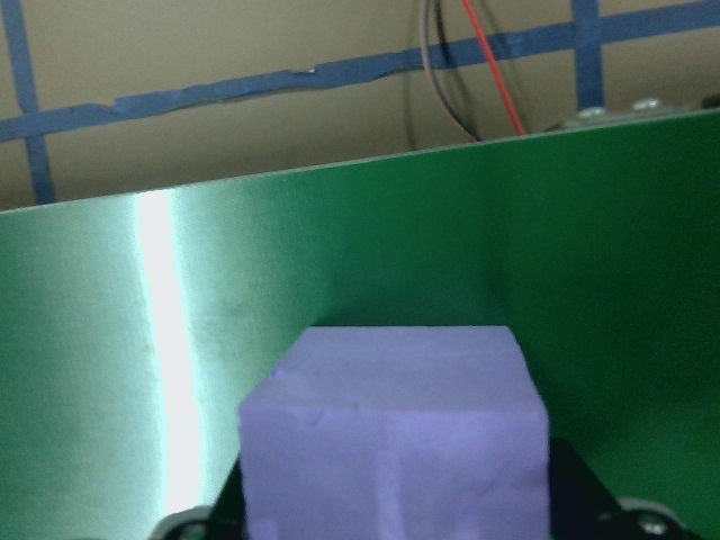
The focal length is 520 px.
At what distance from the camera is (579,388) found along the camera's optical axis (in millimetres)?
150

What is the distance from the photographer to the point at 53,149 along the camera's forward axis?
23.4 centimetres

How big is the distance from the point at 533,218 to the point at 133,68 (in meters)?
0.182

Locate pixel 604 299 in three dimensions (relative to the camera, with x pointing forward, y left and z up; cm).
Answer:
(14.6, -6.7, -0.9)

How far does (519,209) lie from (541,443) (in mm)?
64

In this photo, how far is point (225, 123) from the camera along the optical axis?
22.2 cm

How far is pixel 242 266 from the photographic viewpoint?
15.7 cm

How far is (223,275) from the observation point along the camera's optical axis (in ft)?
0.518

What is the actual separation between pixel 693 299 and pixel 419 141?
4.55 inches

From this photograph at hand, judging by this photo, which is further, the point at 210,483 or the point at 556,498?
the point at 210,483

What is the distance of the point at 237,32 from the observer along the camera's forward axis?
21.6 centimetres

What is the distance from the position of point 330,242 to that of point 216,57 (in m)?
0.117

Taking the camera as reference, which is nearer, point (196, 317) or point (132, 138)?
point (196, 317)

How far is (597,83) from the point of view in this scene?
201 mm

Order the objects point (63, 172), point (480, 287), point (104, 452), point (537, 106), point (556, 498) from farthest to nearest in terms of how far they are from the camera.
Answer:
point (63, 172)
point (537, 106)
point (104, 452)
point (480, 287)
point (556, 498)

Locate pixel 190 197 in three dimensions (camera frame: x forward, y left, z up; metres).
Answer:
(0.155, 0.052, 0.021)

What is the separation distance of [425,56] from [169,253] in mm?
126

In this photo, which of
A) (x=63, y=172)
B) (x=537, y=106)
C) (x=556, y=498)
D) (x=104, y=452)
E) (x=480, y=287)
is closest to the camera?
(x=556, y=498)

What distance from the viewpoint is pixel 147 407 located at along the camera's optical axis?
167mm

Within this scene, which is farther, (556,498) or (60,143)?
(60,143)

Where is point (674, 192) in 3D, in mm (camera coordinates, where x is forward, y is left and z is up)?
(140, -83, 21)

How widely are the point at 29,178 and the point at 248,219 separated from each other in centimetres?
14.8

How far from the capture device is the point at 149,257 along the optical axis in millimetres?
160
